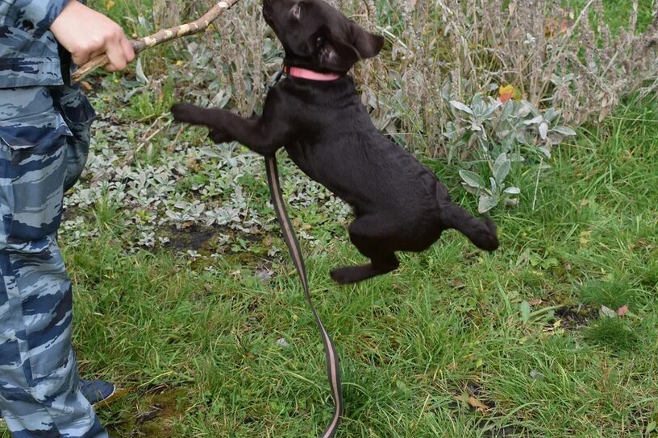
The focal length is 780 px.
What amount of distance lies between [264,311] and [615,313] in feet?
4.99

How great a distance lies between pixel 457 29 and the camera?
4.13 meters

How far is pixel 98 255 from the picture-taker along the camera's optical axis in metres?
3.67

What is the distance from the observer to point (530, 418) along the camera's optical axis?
2939mm

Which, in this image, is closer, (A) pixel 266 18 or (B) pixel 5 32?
(B) pixel 5 32

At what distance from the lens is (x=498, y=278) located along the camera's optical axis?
3.49 metres

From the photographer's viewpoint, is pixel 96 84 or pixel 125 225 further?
pixel 96 84

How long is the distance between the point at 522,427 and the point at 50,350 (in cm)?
170

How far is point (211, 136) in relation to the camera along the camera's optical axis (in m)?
2.34

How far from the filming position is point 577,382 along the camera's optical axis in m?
3.01

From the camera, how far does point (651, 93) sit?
14.8 ft

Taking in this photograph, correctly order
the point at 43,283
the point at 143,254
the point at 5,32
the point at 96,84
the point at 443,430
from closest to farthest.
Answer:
the point at 5,32
the point at 43,283
the point at 443,430
the point at 143,254
the point at 96,84

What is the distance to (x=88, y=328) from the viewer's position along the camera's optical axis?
3256mm

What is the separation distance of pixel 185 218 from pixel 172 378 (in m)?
1.06

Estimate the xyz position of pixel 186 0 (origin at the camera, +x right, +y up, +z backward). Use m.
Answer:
(-0.91, 1.40, -4.91)

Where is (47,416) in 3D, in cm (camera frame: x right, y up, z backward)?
(-89, -63, -249)

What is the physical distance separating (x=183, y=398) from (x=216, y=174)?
61.3 inches

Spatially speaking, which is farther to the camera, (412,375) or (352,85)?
(412,375)

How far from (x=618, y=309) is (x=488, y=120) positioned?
3.81 feet

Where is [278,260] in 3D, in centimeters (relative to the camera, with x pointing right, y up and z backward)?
(-24, -20, -372)

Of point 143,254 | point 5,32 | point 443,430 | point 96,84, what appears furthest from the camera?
point 96,84

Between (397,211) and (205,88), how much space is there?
2950 millimetres

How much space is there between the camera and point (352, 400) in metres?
2.93
